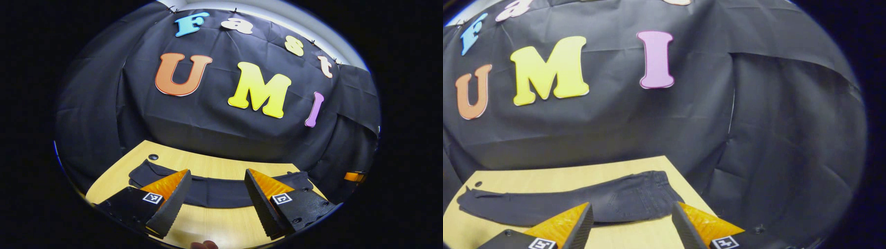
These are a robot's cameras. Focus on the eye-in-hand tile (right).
<question>What's the distance from my viewpoint to the point at column 521, row 174? A rough figure will do.</question>
<answer>about 482 mm</answer>
<question>i need the depth for the point at column 583, row 143
A rough figure will do.</question>
<answer>about 612 mm</answer>
<question>what depth is the point at column 704, row 132 at
A rough figure will do.</question>
<answer>about 831 mm</answer>
